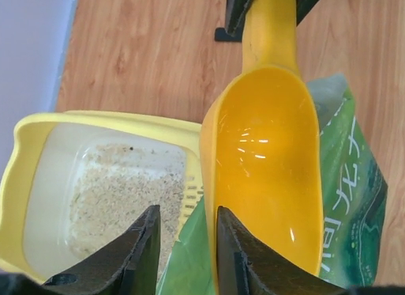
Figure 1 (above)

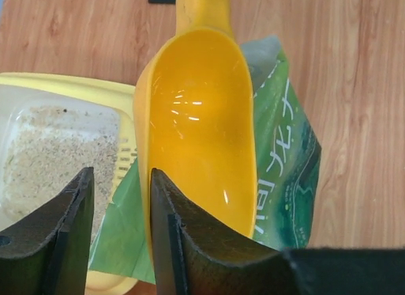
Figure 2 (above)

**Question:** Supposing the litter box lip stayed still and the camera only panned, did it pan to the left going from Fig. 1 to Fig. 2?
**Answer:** no

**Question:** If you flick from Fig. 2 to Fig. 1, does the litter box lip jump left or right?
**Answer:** right

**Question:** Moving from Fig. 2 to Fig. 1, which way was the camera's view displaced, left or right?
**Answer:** left

